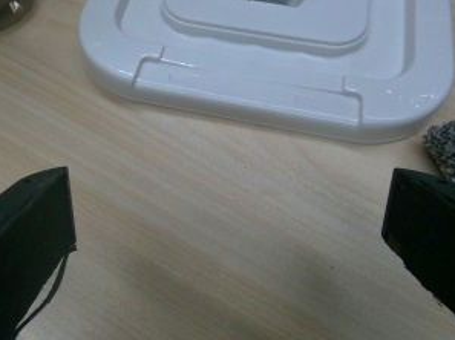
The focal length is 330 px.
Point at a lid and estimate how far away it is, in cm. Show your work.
Position in the image: (271, 57)
Edge pixels: (86, 58), (454, 58)
Size in pixels = 454 - 86 = 368 px
True size ~ 15.7 cm
Distance from the camera = focal length * true size / size in pixels = 330 * 15.7 / 368 = 14.1 cm
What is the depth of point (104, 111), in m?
0.148
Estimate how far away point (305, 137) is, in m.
0.140
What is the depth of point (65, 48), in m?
0.163
